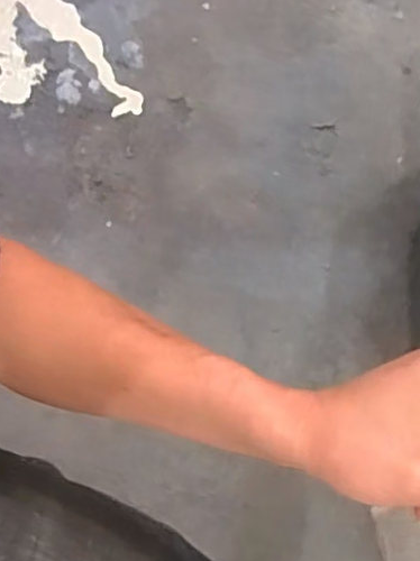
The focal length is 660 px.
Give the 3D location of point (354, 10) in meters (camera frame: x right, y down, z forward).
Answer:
(0.248, -0.457, 1.145)

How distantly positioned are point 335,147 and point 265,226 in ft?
0.57

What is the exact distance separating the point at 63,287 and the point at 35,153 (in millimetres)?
631

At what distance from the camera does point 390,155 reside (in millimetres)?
1010

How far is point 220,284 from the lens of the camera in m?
0.94

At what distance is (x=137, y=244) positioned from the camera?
0.97 m

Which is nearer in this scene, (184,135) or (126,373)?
(126,373)

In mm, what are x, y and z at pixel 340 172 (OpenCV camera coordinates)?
(202, -165, 1011)

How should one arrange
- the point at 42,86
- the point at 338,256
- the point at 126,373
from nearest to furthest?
1. the point at 126,373
2. the point at 338,256
3. the point at 42,86

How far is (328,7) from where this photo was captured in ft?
3.75

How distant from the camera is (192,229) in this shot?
38.39 inches

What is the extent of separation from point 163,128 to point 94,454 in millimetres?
502

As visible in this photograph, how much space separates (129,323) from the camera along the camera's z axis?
1.373 feet

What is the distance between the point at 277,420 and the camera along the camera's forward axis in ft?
1.17

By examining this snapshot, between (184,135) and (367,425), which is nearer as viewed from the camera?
(367,425)

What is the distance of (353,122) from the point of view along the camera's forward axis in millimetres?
1046

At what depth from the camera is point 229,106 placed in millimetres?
1059

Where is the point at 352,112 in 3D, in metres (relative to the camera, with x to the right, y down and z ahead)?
(0.227, -0.265, 1.056)

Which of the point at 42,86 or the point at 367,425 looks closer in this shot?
the point at 367,425

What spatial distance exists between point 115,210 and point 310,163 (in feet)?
1.00

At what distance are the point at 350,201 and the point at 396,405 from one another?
69.0 centimetres

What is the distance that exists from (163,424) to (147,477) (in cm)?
44.5

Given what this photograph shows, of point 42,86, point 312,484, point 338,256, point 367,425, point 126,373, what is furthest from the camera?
point 42,86
